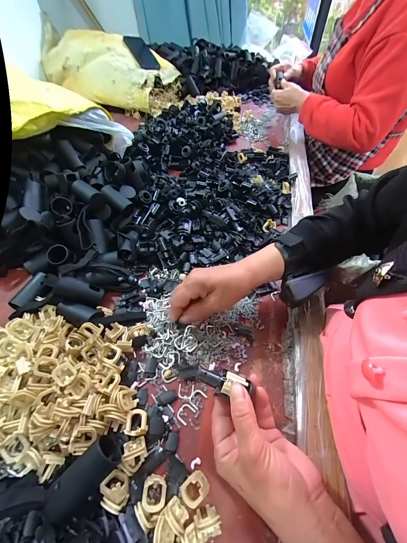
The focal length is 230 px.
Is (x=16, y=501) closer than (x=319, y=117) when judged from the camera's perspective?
Yes

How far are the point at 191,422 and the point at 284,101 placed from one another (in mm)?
795

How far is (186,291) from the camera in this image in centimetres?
28.3

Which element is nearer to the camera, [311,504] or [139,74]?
[311,504]

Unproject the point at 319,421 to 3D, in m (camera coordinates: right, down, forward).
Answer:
(0.125, 0.162, 0.248)

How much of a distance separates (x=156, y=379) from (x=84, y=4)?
1963mm

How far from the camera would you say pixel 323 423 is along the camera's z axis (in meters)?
0.25

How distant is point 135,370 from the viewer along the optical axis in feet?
0.97

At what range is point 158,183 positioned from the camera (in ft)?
1.64

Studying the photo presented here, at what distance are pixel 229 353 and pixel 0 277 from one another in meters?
0.40

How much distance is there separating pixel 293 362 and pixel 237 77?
1.11 metres

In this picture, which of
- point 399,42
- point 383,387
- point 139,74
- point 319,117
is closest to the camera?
point 383,387

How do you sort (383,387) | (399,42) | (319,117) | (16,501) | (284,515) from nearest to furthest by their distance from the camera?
(383,387), (284,515), (16,501), (399,42), (319,117)

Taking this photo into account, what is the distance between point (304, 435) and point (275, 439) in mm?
49

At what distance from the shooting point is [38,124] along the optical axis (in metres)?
0.44

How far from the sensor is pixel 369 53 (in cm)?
50.3

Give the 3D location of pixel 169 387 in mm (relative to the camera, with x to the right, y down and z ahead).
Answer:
(-42, 145, 288)

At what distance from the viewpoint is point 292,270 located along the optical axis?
0.30m

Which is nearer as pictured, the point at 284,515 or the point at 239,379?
the point at 284,515

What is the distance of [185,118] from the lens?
68.1cm

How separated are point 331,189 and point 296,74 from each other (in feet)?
1.24

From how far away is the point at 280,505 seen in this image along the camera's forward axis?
6.29 inches

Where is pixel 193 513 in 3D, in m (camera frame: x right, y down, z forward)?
(-0.010, 0.225, 0.214)
